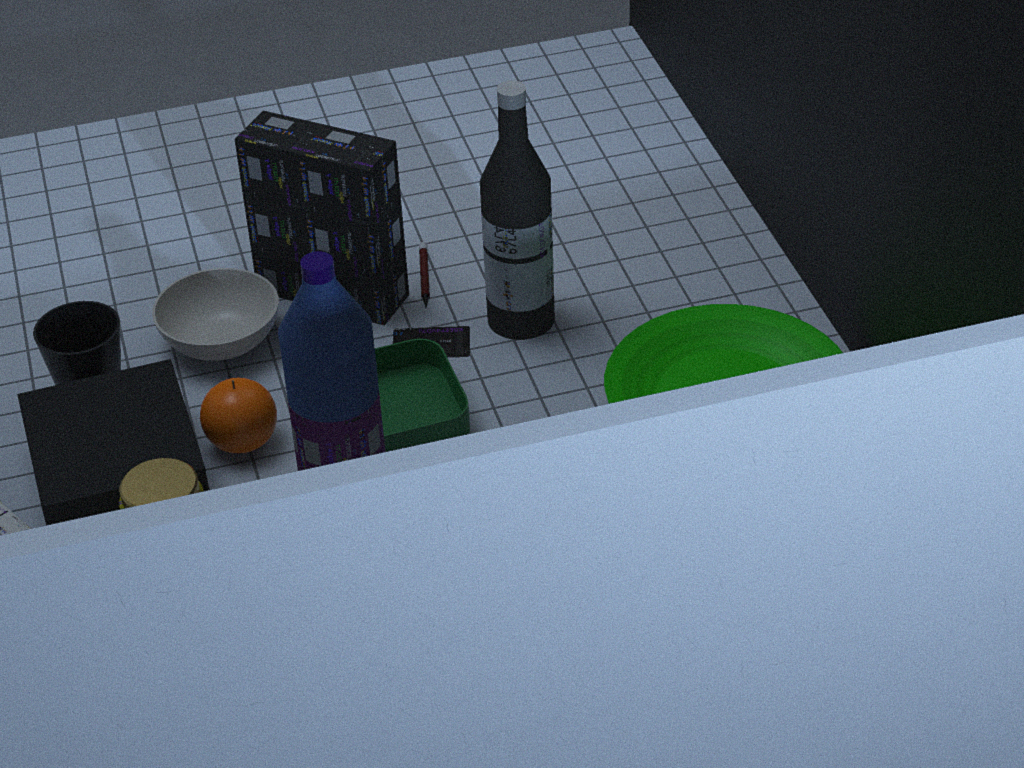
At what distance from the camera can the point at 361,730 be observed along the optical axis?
129.2 centimetres

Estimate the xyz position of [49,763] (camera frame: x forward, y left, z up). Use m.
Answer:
(1.231, 0.285, -0.234)

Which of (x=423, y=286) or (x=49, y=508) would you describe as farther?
(x=423, y=286)

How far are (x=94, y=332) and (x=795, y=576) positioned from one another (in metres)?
1.073

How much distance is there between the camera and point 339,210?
2.158 meters

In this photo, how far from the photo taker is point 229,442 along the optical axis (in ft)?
6.709

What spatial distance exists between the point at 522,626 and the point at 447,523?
0.113 metres

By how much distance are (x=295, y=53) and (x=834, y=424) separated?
3.287m

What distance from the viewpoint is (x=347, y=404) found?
186.9cm

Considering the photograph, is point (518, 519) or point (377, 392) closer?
point (518, 519)

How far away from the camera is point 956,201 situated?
1830mm

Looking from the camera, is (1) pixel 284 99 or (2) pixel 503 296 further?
(1) pixel 284 99

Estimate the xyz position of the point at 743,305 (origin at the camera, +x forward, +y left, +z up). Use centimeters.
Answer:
(220.4, -25.6, 8.7)

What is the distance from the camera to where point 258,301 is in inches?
88.33

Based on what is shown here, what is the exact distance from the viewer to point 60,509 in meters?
1.938

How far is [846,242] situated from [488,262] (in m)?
0.384

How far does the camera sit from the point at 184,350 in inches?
85.13
